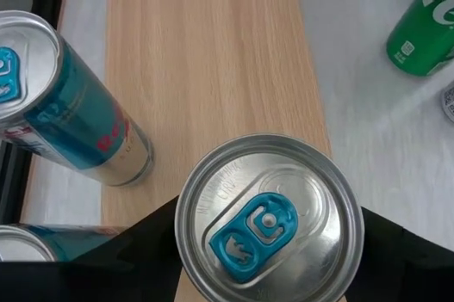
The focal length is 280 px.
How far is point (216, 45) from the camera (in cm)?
26.9
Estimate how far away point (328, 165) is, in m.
0.081
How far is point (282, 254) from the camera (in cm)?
7.6
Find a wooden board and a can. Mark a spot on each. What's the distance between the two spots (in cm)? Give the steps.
Wooden board: at (211, 78), depth ≈ 25.9 cm
Can: at (269, 224), depth ≈ 7.7 cm
Difference in the image plane ≈ 9.5 cm
Depth difference = 25.9 - 7.7 = 18.2 cm
Distance = sqrt(difference in the image plane^2 + depth difference^2) = sqrt(9.5^2 + 18.2^2) = 20.5 cm
